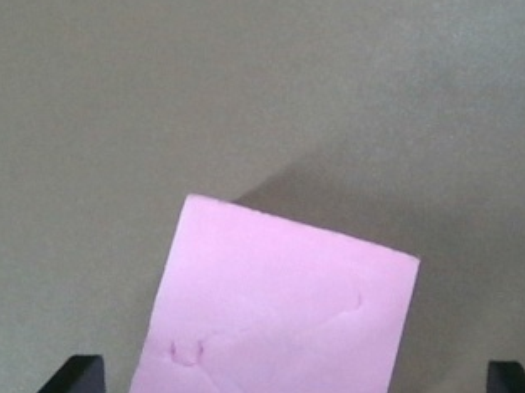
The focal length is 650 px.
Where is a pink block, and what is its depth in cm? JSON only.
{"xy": [259, 388], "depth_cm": 15.2}
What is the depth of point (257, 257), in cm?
15.8
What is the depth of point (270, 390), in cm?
15.2
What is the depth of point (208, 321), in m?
0.15
